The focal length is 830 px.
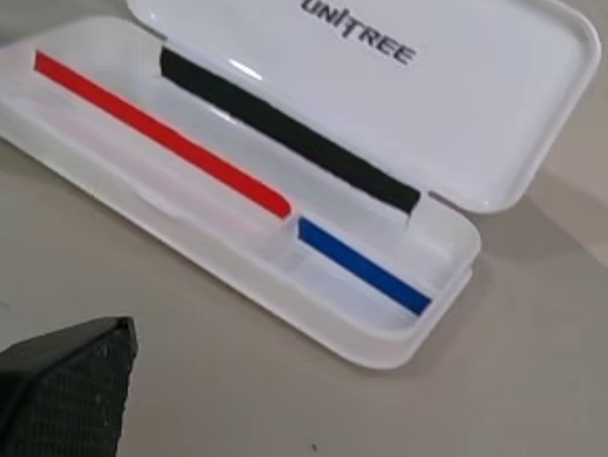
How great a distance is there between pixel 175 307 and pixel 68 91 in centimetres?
10.6

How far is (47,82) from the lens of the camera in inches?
13.59

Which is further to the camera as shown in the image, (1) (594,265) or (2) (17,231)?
(1) (594,265)

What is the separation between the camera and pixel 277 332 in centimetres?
30.1

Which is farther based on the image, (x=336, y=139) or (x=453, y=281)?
(x=336, y=139)

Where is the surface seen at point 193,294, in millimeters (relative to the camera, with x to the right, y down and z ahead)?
(-40, 25, 307)

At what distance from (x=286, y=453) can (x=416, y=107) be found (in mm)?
164

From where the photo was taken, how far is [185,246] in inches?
11.88

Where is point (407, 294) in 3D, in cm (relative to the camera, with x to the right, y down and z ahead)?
(4.0, 2.5, 31.2)

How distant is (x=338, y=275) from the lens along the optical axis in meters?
0.319

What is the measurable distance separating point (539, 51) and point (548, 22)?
1.2cm

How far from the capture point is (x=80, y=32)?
1.215 ft

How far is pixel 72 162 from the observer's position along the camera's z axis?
1.035 ft

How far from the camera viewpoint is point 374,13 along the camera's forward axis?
0.358 meters

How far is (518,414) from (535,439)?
0.038 ft

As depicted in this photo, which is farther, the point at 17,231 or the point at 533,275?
the point at 533,275

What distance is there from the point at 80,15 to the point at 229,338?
198 millimetres

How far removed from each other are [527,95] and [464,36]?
0.037m

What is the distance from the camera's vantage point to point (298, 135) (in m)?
0.351

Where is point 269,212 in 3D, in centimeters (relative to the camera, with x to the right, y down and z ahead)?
(-1.3, -0.6, 32.5)

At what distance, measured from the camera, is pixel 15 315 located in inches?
10.89
